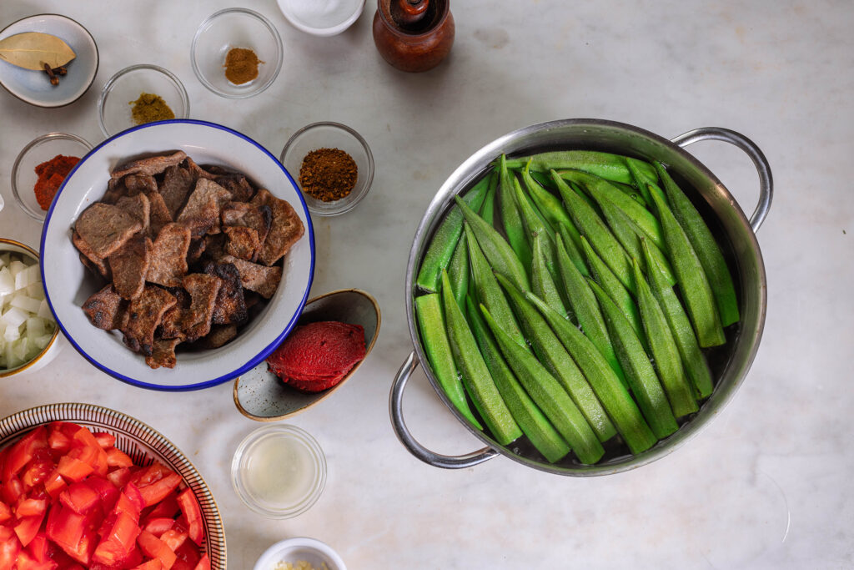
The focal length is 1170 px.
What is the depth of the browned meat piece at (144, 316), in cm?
78.8
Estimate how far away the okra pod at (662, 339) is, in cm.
80.9
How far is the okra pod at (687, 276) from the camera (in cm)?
81.0
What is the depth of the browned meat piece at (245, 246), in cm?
79.2
